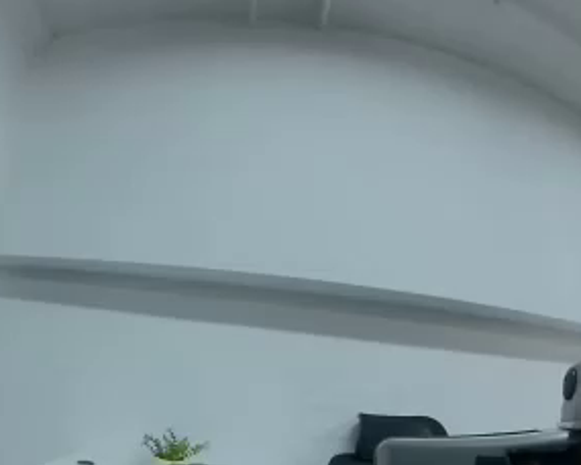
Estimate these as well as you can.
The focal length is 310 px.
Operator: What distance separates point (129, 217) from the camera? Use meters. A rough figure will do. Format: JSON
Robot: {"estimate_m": 1.03}
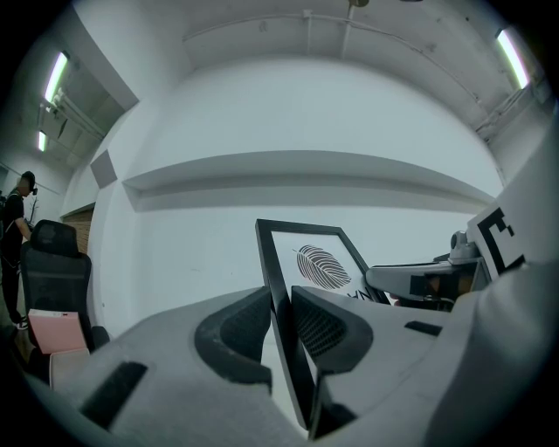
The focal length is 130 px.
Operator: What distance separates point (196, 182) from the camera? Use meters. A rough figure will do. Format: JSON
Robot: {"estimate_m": 0.60}
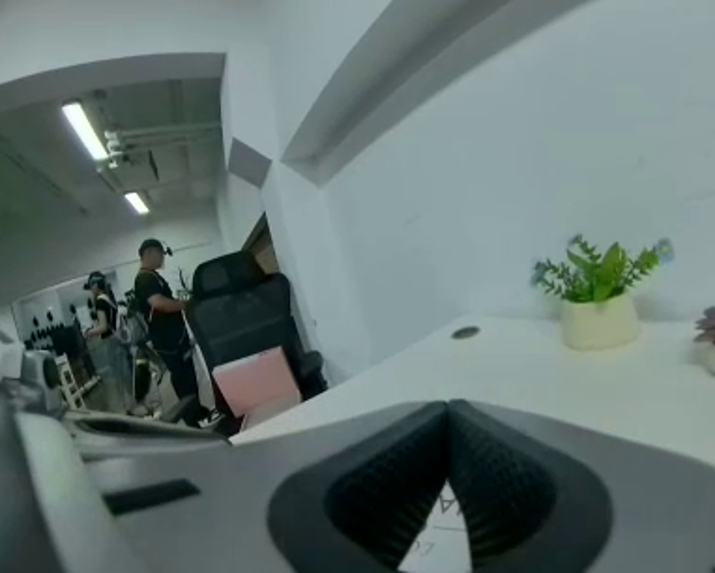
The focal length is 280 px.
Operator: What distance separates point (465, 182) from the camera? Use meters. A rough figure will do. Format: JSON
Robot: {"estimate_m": 0.58}
